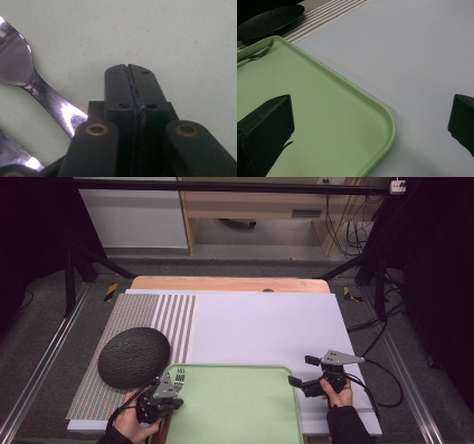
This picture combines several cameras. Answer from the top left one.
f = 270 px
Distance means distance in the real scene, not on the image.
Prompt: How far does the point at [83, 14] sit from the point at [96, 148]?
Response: 0.079m

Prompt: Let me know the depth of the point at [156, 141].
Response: 0.079m

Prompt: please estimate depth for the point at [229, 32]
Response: 0.127m

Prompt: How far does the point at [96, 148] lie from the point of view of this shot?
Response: 0.065m

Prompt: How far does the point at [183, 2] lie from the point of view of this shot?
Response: 0.129m

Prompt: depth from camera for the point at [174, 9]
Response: 0.128m

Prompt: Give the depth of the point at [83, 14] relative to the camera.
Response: 0.125m

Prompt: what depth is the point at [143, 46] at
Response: 0.123m

